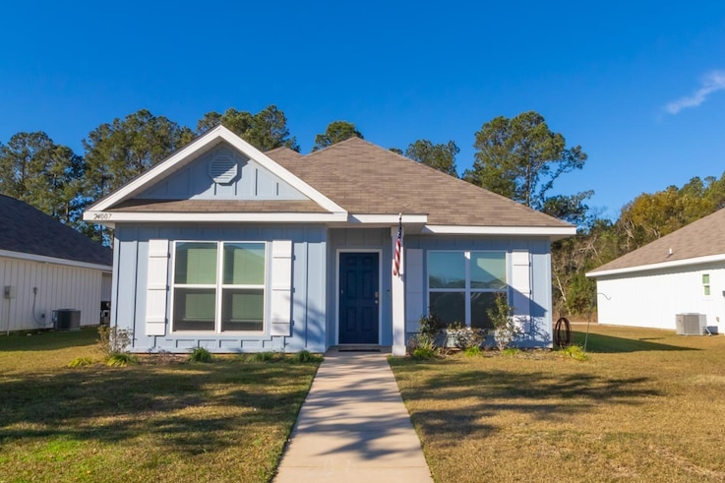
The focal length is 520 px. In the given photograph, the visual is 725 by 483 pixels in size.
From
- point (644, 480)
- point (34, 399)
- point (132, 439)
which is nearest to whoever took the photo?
point (644, 480)

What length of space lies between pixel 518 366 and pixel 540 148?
28937mm

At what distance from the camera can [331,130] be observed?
3535 cm

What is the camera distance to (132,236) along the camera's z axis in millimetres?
10174

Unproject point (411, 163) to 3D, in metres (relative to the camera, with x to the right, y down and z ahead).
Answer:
(1.34, -2.10, 14.20)

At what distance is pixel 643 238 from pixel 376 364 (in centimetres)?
3231

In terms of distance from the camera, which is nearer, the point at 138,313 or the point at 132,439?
the point at 132,439

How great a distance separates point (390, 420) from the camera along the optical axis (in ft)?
17.9

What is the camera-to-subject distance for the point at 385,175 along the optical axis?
44.3 ft

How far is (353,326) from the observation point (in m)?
11.5

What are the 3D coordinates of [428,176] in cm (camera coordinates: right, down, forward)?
(171, -167, 1353)

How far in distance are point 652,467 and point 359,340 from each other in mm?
7903

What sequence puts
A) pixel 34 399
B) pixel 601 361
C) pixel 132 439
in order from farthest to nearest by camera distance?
pixel 601 361 → pixel 34 399 → pixel 132 439

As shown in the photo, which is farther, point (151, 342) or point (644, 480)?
point (151, 342)

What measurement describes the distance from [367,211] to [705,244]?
14149 millimetres

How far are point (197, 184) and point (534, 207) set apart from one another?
93.6 feet

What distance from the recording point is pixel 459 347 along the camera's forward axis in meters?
10.8

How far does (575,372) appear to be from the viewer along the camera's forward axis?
8362mm

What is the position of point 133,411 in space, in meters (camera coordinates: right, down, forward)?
(-2.48, 1.85, 5.61)

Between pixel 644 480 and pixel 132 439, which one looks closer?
pixel 644 480

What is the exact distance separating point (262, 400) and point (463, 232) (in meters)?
6.15

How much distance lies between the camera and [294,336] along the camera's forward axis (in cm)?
1000

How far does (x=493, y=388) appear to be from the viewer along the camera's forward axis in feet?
22.9
